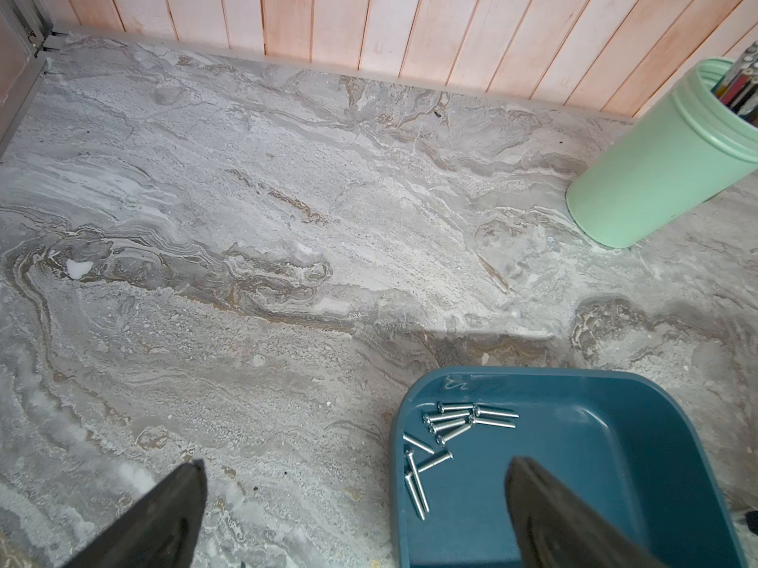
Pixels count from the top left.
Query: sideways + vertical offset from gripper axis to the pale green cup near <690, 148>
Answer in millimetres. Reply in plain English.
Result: To center the pale green cup near <690, 148> on the tool axis, the gripper moves 303 mm to the right and 65 mm up.
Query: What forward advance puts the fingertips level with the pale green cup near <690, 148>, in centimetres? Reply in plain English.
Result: Along the gripper's pointing direction, the pale green cup near <690, 148> lies ahead of the fingertips by 24.9 cm.
